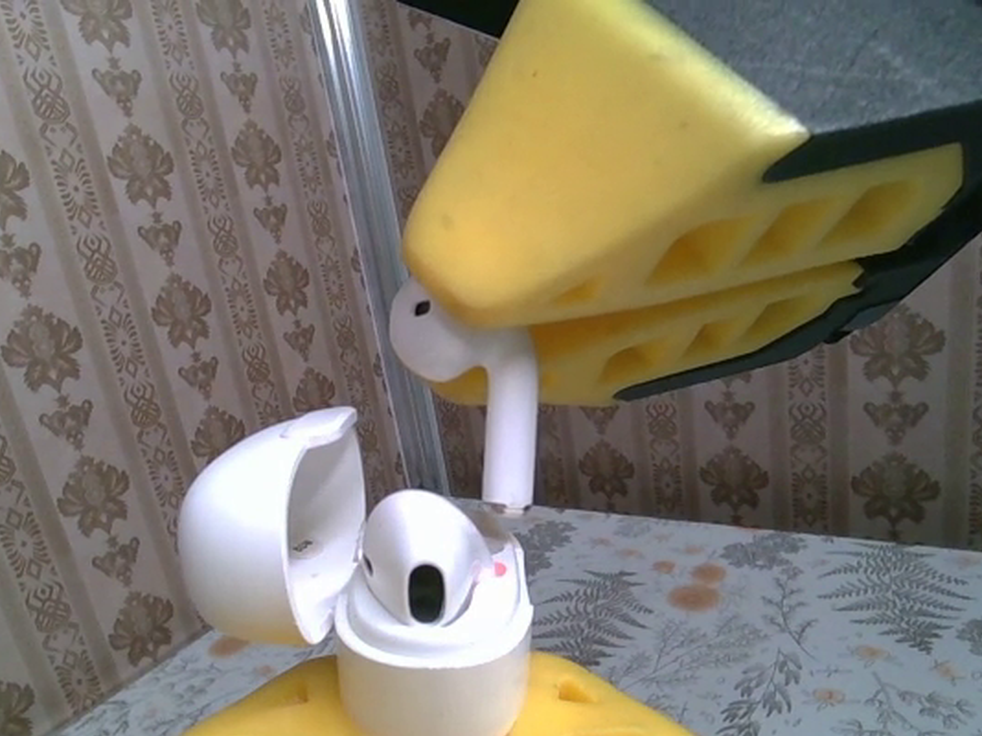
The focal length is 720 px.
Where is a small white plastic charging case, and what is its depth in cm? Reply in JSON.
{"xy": [273, 516], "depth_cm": 6.7}
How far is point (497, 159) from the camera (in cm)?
7.7
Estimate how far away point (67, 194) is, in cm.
61.0
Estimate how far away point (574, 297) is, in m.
0.079
